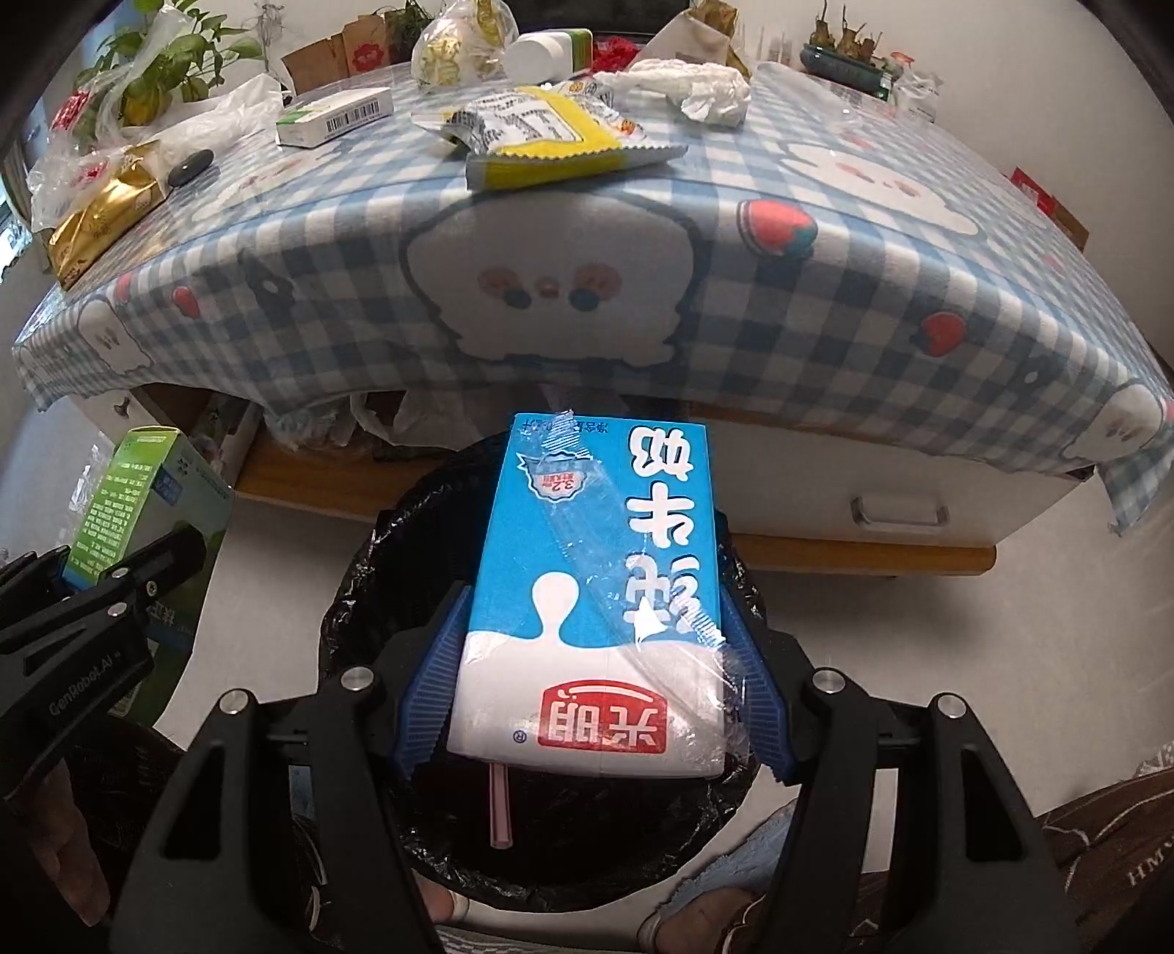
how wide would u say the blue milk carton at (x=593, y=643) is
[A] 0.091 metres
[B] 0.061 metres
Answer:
B
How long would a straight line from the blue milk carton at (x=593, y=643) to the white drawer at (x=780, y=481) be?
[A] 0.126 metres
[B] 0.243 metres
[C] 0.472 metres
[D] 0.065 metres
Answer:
B
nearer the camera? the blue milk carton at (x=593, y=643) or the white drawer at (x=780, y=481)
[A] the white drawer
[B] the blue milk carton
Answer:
B
